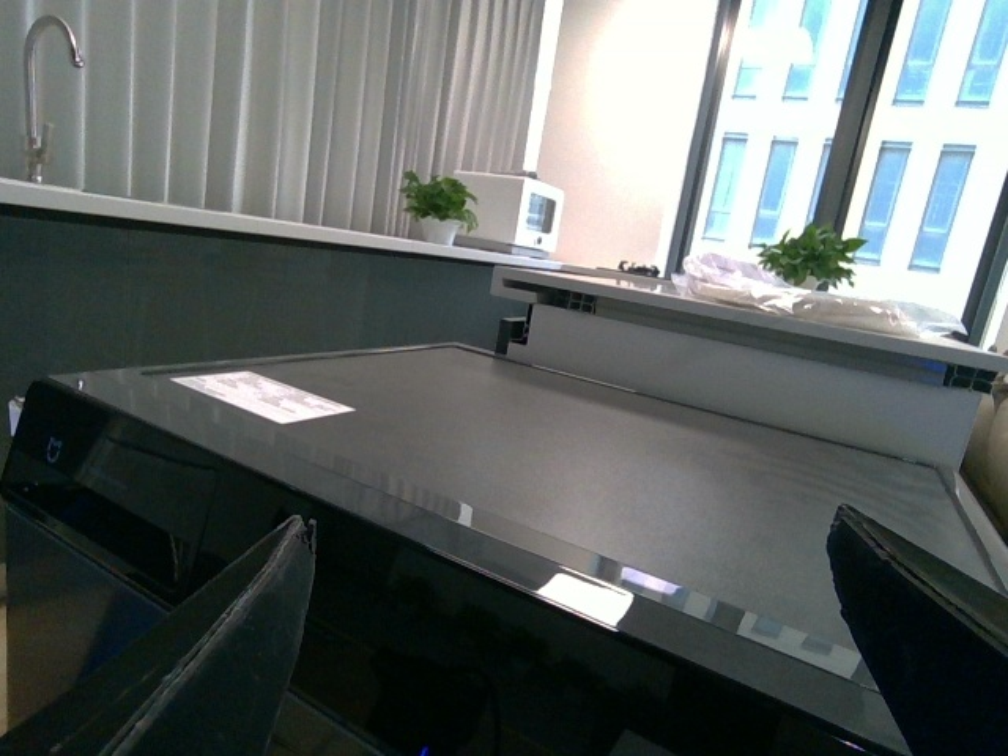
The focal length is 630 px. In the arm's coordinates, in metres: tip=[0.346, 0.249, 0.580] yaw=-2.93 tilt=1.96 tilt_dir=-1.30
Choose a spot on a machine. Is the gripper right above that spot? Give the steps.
Machine: pixel (629, 459)
Where the gripper would land: below the picture
Offset right in the picture ~ 0.105 m
Offset up in the picture ~ 0.387 m
Picture right, in the arm's axes = (cos(yaw), sin(yaw)) = (cos(-2.93), sin(-2.93)) = (-0.978, -0.210)
Picture up, in the arm's axes = (-sin(yaw), cos(yaw)) = (0.210, -0.978)
Move = offset right * picture right + offset up * picture up = 0.105 * (-0.978, -0.210) + 0.387 * (0.210, -0.978) = (-0.021, -0.401) m
New position = tip + move = (0.346, 0.249) + (-0.021, -0.401) = (0.325, -0.152) m
Distance to move = sqrt((-0.021)**2 + (-0.401)**2) = 0.402 m
Lined up (within 0.02 m)? 0.402 >= 0.02, so no
